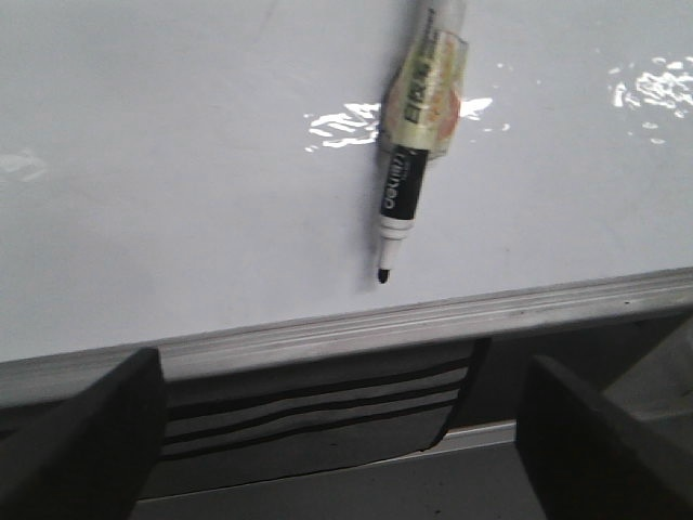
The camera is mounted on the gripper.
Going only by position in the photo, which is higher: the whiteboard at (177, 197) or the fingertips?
The whiteboard at (177, 197).
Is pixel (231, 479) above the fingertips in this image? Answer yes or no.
No.
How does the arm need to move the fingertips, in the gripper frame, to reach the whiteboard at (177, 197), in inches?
Left by 2.6 in, up by 0.5 in, forward by 4.3 in.
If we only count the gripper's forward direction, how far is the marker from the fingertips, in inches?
About 3.9 in.
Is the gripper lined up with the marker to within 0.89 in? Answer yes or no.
No.
